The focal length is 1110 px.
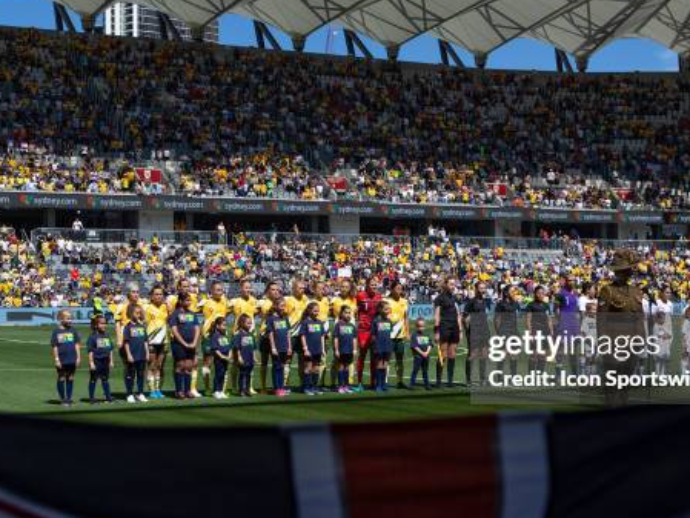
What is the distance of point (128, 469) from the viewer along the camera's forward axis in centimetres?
277

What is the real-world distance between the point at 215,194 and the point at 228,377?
27551 millimetres

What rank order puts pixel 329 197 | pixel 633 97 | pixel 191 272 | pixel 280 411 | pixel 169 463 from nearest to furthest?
pixel 169 463 → pixel 280 411 → pixel 191 272 → pixel 329 197 → pixel 633 97

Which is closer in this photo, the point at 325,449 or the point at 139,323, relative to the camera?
the point at 325,449

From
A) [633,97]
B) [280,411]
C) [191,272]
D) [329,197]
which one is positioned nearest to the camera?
[280,411]

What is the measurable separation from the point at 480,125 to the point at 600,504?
58.7 m

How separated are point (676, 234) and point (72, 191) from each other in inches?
1247

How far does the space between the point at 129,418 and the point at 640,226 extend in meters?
48.3

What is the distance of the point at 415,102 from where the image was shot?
60483mm

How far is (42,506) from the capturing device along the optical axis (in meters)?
2.76

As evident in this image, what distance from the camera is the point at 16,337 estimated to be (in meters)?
32.8

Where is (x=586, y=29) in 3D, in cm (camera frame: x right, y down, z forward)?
(1288, -1223, 5876)

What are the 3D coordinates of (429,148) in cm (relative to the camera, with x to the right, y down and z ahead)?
(441, -578, 5776)

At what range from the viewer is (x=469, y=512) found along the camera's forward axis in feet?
9.44

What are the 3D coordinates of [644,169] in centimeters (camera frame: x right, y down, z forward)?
(1666, -496, 6109)

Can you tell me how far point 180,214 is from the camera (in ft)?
162

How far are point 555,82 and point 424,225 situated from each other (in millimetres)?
15146

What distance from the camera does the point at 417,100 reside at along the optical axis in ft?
199

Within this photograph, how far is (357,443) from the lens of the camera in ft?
9.29

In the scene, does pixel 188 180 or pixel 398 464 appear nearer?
pixel 398 464

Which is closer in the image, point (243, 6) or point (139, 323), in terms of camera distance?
point (139, 323)

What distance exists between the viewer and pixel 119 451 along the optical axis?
2779mm

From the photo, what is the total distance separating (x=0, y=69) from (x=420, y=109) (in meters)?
21.8
